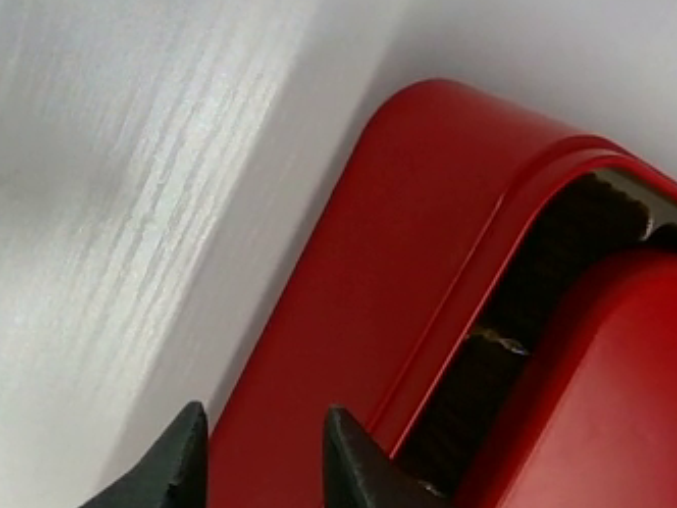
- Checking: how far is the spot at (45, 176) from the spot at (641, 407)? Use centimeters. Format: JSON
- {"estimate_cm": 14.3}
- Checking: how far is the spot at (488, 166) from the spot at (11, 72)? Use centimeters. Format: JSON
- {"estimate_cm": 9.7}
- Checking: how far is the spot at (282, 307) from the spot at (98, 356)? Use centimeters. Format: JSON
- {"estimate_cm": 4.8}
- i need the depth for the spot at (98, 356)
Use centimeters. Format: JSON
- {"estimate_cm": 18.9}
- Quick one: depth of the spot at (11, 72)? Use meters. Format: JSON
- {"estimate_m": 0.156}
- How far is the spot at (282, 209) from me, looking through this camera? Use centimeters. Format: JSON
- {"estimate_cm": 19.9}
